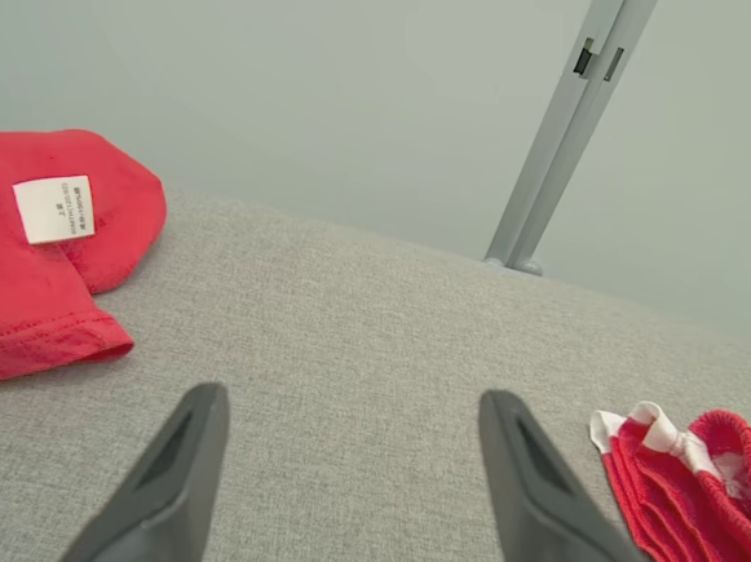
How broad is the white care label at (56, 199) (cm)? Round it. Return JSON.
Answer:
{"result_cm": 3}
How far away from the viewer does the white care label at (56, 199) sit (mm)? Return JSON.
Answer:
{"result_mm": 257}
